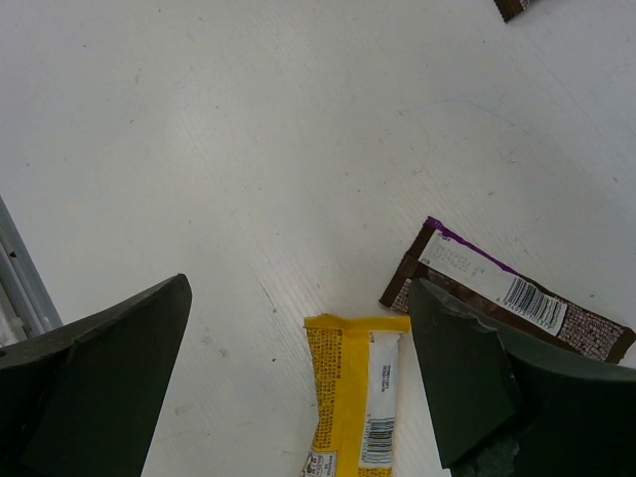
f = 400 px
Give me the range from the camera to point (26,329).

roughly 32 cm

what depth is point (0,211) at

roughly 34 cm

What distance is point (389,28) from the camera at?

roughly 27 cm

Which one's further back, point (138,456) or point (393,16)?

point (393,16)

